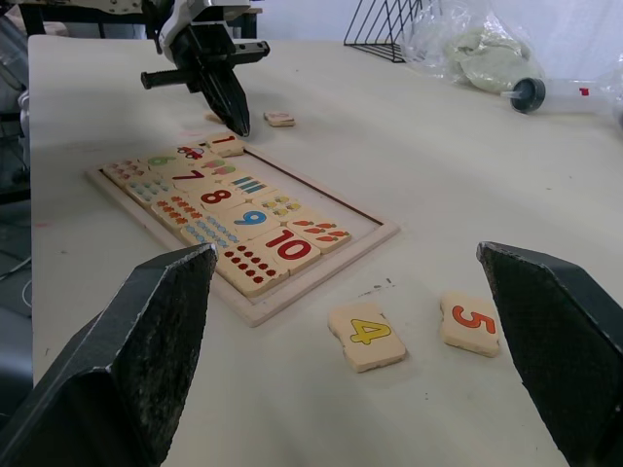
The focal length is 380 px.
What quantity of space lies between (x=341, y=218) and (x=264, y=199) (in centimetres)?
5.6

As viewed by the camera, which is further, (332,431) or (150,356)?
(332,431)

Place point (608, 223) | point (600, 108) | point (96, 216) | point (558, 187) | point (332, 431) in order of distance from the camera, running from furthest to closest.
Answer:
point (600, 108) → point (558, 187) → point (608, 223) → point (96, 216) → point (332, 431)

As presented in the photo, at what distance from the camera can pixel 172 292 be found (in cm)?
7.5

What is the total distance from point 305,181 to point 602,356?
0.818 ft

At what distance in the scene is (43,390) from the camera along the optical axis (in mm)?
54

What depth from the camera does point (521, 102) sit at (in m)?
0.521

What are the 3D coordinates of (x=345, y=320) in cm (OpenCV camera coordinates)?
(1.9, 4.5, 18.2)

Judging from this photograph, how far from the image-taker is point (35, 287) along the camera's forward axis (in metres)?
0.185

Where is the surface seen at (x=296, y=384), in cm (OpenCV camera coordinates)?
(-0.4, 6.5, 15.4)

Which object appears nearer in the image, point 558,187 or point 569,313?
point 569,313

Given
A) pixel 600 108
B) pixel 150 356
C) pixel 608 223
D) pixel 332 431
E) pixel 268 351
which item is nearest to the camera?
pixel 150 356

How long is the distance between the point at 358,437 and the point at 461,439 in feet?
0.130

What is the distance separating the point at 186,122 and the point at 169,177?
126 millimetres

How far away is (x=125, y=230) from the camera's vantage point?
228 mm

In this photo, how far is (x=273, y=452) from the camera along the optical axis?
0.430ft

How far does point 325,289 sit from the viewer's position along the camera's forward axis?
0.201 metres

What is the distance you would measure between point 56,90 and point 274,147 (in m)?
0.285

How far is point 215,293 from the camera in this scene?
19.1cm

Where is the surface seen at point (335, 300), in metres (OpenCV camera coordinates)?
(0.015, 0.038, 0.195)

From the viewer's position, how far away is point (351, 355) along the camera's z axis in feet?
0.539

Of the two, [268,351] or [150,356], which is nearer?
[150,356]

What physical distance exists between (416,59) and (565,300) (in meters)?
0.744
